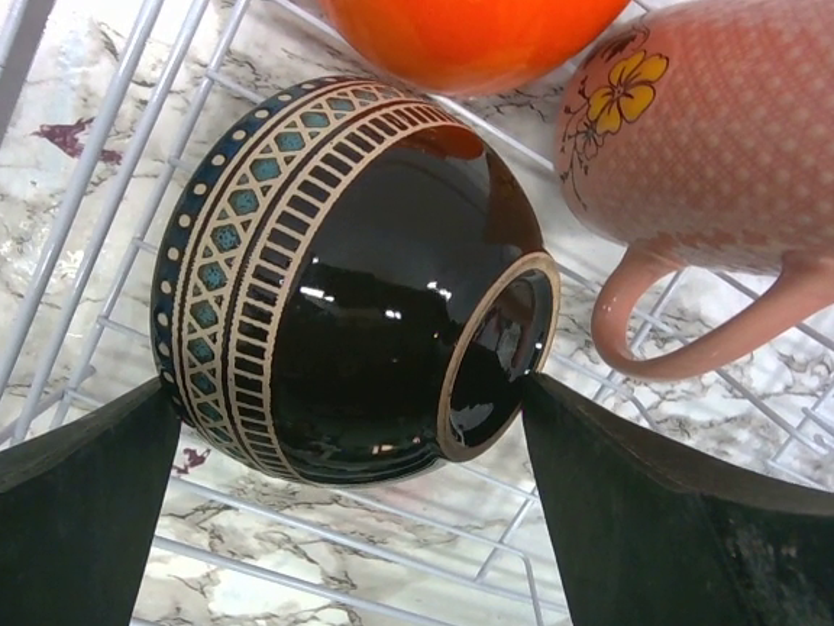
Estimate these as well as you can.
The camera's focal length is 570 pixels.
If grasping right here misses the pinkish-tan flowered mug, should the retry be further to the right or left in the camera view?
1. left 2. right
2
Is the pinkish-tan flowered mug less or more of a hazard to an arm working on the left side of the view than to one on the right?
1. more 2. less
2
